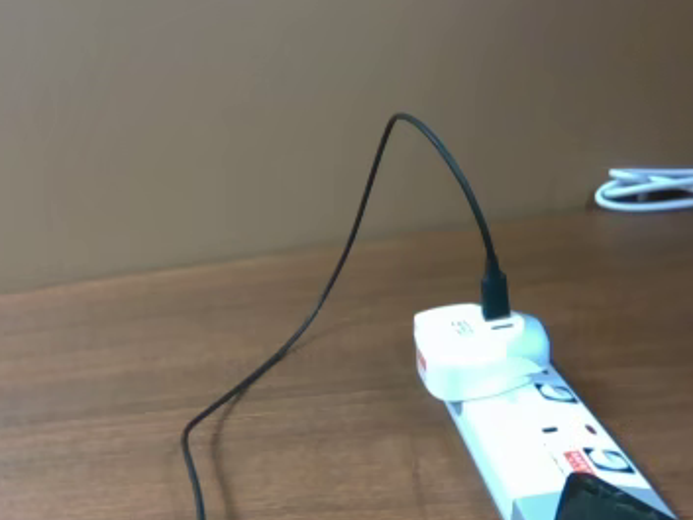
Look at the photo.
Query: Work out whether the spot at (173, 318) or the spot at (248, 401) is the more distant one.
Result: The spot at (173, 318)
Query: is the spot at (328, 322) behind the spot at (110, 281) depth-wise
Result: No
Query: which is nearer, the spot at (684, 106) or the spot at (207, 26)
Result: The spot at (207, 26)
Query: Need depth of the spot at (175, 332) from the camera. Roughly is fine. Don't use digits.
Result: Fifty-one centimetres
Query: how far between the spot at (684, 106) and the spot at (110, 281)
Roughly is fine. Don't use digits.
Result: Fifty-six centimetres
